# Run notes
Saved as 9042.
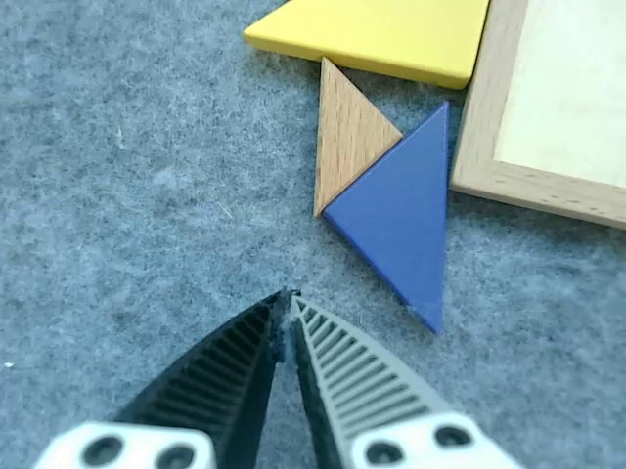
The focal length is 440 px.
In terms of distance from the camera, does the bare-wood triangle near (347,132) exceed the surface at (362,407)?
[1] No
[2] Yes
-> [2] Yes
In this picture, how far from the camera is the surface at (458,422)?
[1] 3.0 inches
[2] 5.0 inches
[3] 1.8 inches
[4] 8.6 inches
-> [1] 3.0 inches
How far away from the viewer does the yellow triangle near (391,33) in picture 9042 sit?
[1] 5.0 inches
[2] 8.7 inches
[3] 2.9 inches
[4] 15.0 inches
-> [1] 5.0 inches
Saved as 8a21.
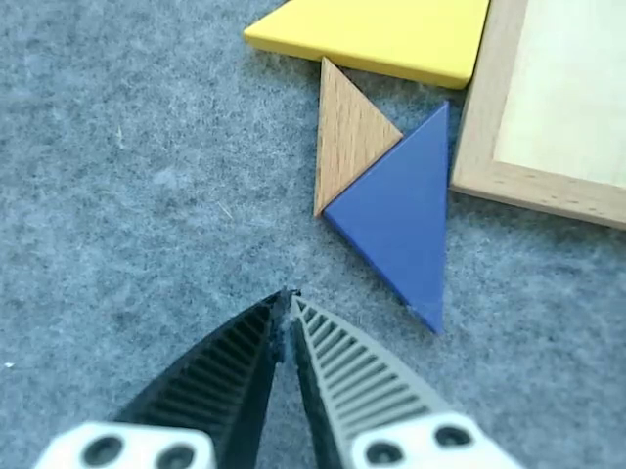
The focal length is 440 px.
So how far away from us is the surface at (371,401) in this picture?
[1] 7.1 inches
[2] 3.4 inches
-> [2] 3.4 inches
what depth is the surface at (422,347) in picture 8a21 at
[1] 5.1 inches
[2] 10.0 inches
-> [1] 5.1 inches
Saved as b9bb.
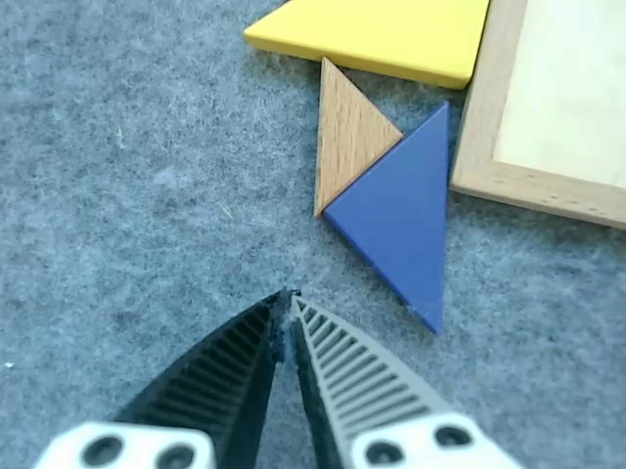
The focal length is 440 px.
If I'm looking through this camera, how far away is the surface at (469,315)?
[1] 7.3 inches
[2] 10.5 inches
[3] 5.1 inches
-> [3] 5.1 inches
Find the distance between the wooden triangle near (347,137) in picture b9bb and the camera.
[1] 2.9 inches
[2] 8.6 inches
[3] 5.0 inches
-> [3] 5.0 inches
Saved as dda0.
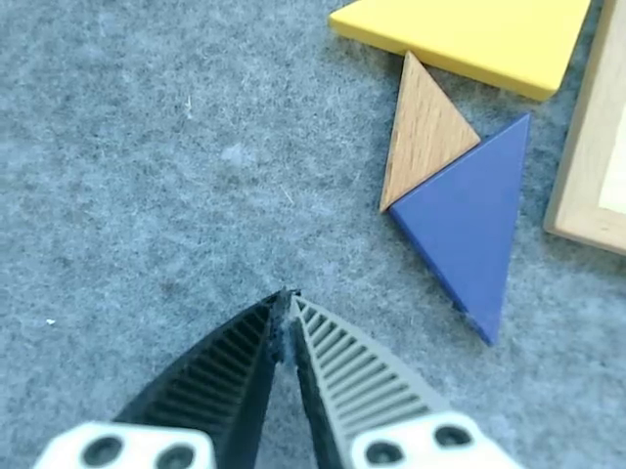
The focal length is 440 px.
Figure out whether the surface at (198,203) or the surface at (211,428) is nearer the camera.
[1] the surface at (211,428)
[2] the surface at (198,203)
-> [1] the surface at (211,428)
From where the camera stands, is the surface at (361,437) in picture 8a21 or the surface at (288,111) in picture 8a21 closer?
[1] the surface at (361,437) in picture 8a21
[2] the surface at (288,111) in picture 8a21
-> [1] the surface at (361,437) in picture 8a21
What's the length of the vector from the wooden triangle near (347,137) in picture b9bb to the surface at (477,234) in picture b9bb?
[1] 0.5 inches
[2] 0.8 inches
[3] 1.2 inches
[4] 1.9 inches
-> [4] 1.9 inches
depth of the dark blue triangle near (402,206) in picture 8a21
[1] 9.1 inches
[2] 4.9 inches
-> [2] 4.9 inches
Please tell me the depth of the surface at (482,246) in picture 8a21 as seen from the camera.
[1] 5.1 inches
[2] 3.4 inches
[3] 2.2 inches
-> [1] 5.1 inches
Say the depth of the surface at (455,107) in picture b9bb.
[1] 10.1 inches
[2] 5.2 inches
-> [2] 5.2 inches
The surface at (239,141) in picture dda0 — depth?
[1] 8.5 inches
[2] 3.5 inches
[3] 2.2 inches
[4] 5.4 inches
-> [4] 5.4 inches
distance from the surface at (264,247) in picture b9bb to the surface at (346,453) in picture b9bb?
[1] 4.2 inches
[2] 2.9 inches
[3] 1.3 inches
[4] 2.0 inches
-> [2] 2.9 inches
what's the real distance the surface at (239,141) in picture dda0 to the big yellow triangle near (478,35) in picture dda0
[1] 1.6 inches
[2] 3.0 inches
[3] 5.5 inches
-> [2] 3.0 inches
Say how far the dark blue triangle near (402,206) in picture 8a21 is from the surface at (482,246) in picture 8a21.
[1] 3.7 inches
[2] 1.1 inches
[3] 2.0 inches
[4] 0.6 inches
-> [2] 1.1 inches
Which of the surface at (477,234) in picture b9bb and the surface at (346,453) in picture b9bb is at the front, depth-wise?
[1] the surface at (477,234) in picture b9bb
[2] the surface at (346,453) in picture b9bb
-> [2] the surface at (346,453) in picture b9bb
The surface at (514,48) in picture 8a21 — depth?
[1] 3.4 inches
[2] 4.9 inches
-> [2] 4.9 inches
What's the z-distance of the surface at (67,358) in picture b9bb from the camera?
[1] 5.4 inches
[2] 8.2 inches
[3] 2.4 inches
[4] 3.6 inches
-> [1] 5.4 inches
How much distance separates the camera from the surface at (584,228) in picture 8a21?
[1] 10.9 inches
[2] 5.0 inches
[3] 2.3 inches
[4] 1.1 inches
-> [2] 5.0 inches
